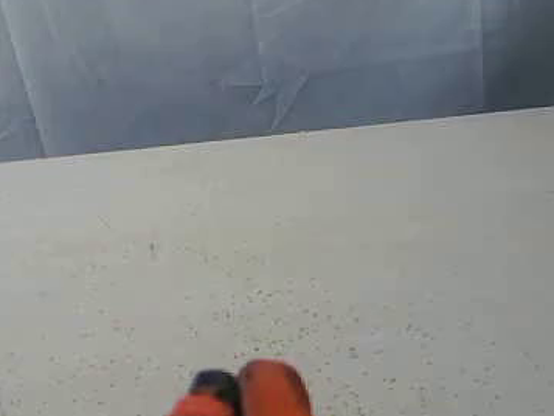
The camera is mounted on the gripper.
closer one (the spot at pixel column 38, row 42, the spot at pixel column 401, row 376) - the spot at pixel column 401, row 376
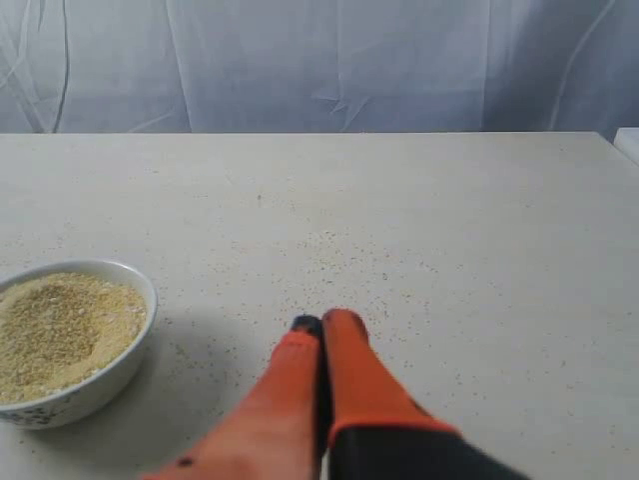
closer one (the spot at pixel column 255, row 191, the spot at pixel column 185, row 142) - the spot at pixel column 255, row 191
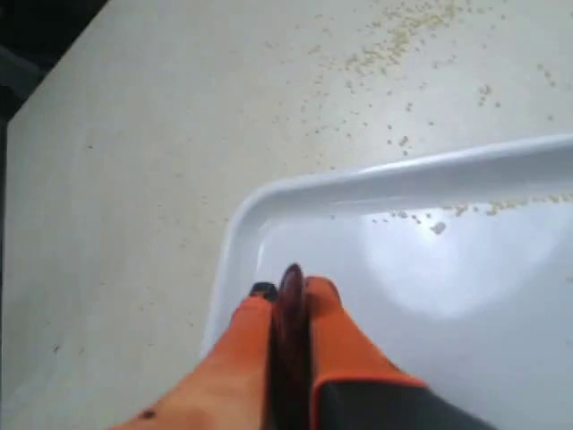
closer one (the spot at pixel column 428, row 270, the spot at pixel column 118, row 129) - the spot at pixel column 428, row 270
